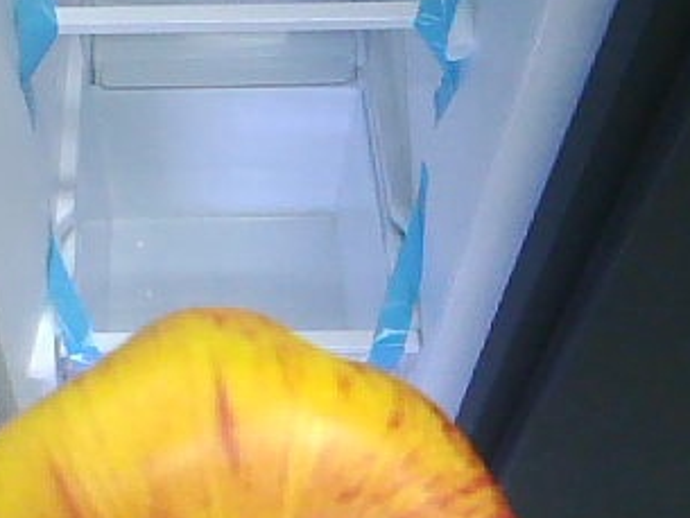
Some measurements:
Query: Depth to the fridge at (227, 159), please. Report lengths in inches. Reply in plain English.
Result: From where the picture was taken, the fridge at (227, 159) is about 47.3 inches away.
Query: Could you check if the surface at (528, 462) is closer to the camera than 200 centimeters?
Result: Yep.
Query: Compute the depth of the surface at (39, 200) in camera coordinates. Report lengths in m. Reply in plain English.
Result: The depth of the surface at (39, 200) is 0.840 meters.
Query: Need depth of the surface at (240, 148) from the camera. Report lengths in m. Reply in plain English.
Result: Along the camera's viewing axis, the surface at (240, 148) is 1.187 meters out.
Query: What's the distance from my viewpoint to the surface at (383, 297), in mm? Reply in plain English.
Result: The range from the camera to the surface at (383, 297) is 955 millimeters.
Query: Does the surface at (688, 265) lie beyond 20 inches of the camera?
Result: Yep.
